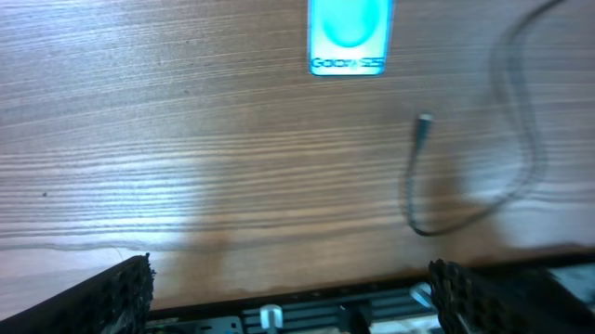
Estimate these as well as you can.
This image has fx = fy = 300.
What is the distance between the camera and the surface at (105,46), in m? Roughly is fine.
0.26m.
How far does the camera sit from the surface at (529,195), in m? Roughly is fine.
0.37m.
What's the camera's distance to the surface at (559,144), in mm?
343mm.
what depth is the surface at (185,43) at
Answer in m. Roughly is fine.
0.26m.
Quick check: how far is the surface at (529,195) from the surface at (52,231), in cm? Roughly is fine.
56cm.
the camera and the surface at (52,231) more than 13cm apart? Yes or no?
Yes.
